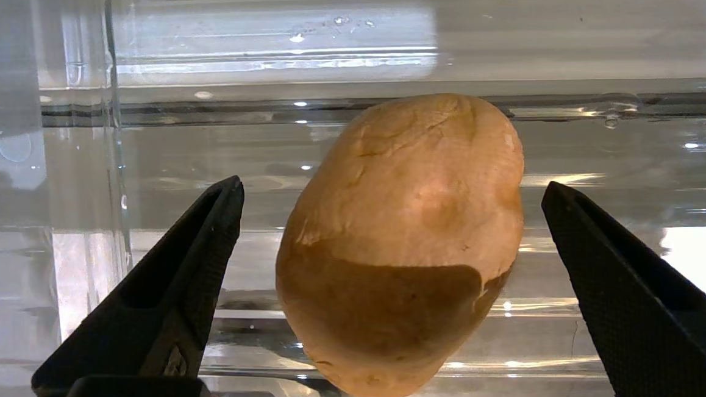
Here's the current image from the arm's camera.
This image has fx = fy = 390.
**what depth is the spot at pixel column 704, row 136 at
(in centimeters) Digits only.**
19.2

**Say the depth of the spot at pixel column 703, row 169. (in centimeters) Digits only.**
19.6

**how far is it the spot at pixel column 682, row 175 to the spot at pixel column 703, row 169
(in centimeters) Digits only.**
1.0

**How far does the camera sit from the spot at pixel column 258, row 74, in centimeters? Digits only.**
18.3

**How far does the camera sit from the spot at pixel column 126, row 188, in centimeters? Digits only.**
21.0

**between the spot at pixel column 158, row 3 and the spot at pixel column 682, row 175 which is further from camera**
spot at pixel column 682, row 175

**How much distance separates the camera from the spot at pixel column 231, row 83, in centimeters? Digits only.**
18.7

